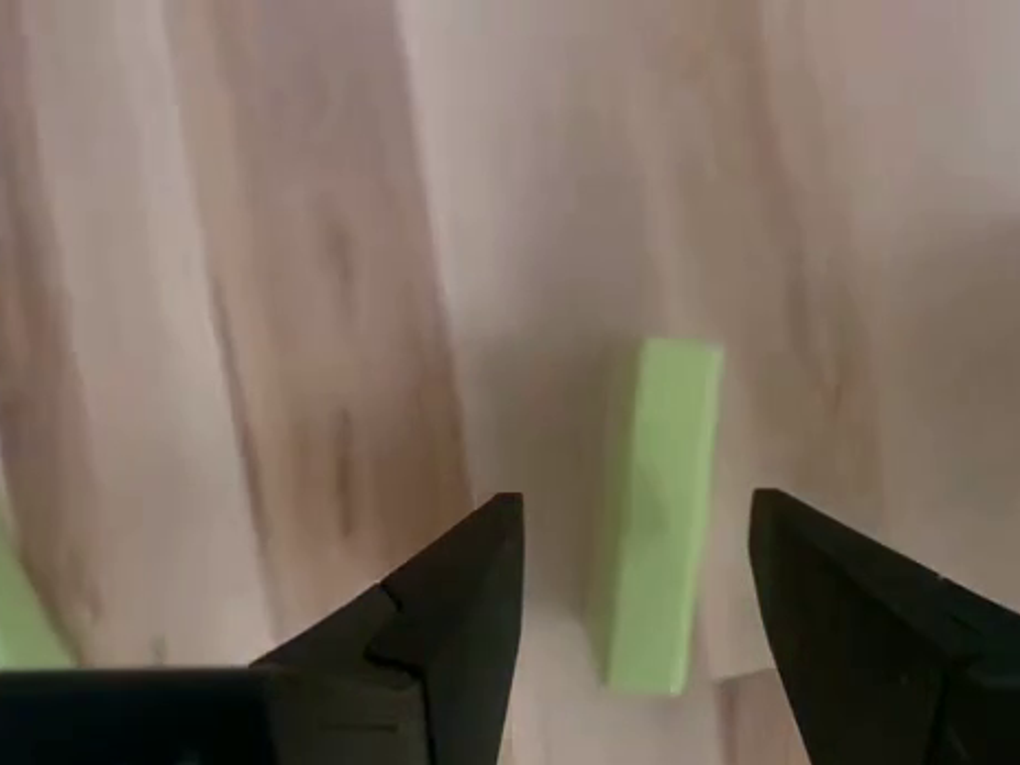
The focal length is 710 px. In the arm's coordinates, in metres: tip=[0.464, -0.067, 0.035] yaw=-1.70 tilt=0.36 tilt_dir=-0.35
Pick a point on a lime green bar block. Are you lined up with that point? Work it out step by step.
Lime green bar block: pixel (658, 511)
Where the gripper would land: (634, 507)
Error right in the image: about 0.004 m
Error up in the image: about 0.000 m
Image right, in the arm's axes = (cos(yaw), sin(yaw)) = (cos(-1.70), sin(-1.70)) = (-0.129, -0.992)
Image up, in the arm's axes = (-sin(yaw), cos(yaw)) = (0.992, -0.129)
Move = error right * image right + error up * image up = 0.004 * (-0.129, -0.992) + 0.000 * (0.992, -0.129) = (-0.001, -0.004) m
Target = tip + move = (0.464, -0.067) + (-0.001, -0.004) = (0.463, -0.071) m
Length of the move = sqrt((-0.001)^2 + (-0.004)^2) = 0.004 m
Lined up (within 0.02 m)? 0.004 < 0.02, so yes
